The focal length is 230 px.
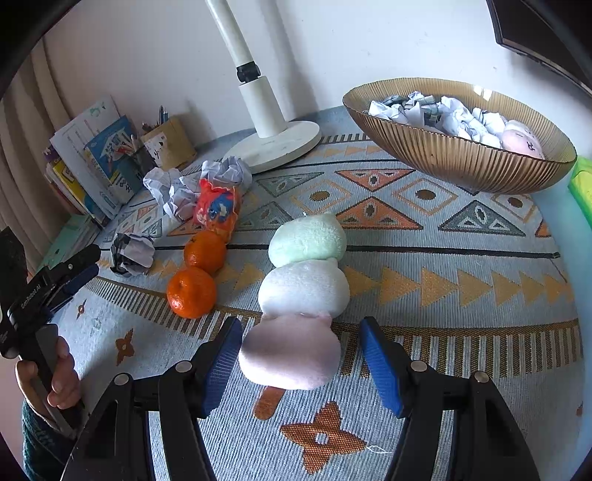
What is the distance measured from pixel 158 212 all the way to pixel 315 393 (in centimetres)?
36.1

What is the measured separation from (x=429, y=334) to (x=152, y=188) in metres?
0.39

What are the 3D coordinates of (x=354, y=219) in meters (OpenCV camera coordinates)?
(0.045, -0.036, 0.181)

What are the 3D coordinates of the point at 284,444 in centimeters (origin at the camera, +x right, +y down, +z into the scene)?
(-0.8, 9.8, 9.4)

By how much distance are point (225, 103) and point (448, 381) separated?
19.98 inches

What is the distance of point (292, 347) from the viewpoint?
10.0cm

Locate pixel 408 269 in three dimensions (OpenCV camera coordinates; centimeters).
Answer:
(7.2, 0.5, 13.9)

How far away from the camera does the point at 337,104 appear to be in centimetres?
32.0

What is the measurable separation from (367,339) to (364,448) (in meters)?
0.06

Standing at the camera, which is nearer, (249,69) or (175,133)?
(249,69)

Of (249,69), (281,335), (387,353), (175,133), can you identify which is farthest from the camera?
(175,133)

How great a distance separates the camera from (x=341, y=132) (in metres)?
0.30

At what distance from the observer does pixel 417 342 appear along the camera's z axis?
11.0 cm

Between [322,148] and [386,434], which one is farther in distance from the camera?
[322,148]

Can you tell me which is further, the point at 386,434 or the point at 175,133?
the point at 175,133

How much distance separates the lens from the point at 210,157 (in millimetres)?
404

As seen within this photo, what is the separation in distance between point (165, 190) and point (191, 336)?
253mm

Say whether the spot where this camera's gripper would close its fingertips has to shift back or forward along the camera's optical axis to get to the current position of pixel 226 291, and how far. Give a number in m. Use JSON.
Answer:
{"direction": "forward", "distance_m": 0.043}

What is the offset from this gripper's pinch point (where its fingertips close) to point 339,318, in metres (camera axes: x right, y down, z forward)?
(0.023, -0.003, 0.005)

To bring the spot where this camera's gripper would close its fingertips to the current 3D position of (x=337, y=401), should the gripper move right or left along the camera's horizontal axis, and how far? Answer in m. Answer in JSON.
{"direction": "right", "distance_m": 0.020}

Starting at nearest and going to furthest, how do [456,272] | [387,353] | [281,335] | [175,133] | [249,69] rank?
[387,353] → [281,335] → [456,272] → [249,69] → [175,133]

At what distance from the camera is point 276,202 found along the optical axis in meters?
0.23

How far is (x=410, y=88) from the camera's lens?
228mm

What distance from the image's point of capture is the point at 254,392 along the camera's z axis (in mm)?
118

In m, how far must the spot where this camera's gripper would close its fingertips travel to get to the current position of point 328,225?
0.06

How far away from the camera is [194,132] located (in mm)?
424

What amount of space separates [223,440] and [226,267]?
0.14m
